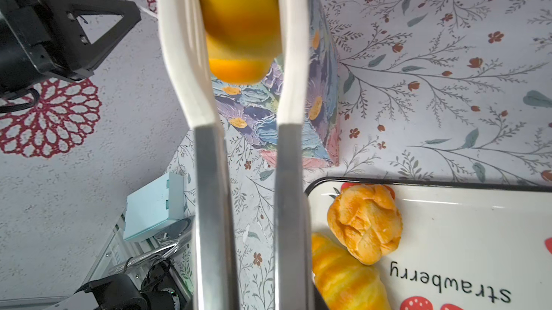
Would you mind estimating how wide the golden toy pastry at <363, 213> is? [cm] ~7.9cm
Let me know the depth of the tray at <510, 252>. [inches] ~10.2in
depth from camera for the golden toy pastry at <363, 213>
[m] ~0.306m
